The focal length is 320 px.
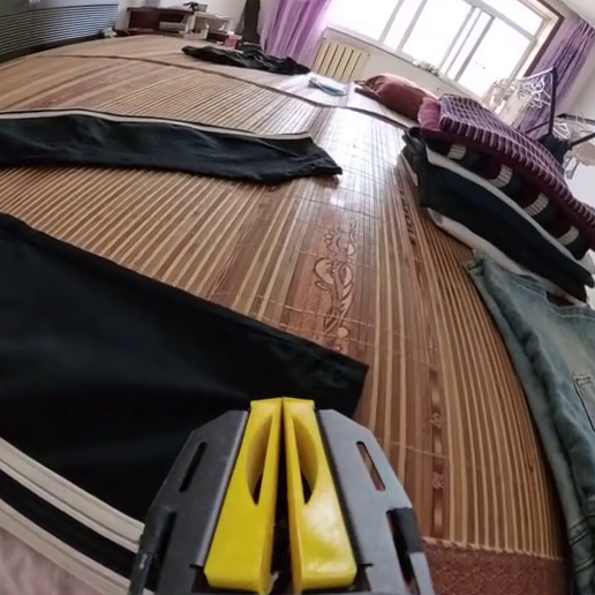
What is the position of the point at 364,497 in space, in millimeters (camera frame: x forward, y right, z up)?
(66, 17, -46)

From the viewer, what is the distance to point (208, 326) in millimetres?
240

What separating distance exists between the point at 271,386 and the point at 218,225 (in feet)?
0.694

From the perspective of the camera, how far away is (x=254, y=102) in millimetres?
772

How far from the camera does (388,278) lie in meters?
0.346

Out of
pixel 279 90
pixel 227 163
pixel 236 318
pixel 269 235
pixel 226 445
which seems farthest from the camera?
pixel 279 90

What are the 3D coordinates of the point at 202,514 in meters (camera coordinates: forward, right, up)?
(0.060, -0.021, -0.048)

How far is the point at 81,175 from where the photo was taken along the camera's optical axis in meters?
0.364

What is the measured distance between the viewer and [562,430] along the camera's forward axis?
241 mm

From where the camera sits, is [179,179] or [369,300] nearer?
[369,300]

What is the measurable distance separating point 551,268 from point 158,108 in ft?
2.728

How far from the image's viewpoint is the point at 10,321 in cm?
19.4

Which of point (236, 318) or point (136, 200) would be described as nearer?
point (236, 318)

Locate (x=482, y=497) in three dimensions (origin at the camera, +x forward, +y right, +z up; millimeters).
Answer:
(196, 147, -146)

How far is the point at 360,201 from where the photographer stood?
0.464 m

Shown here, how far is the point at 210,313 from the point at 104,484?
146 mm

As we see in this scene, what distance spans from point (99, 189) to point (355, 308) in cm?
33.6

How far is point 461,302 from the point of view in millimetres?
375

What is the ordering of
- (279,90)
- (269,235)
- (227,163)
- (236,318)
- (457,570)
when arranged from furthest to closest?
(279,90), (227,163), (269,235), (236,318), (457,570)

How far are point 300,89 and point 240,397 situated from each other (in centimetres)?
119.5

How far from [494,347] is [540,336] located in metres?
0.063

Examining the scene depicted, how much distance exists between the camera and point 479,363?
0.998 feet

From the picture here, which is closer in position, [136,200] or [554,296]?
[136,200]
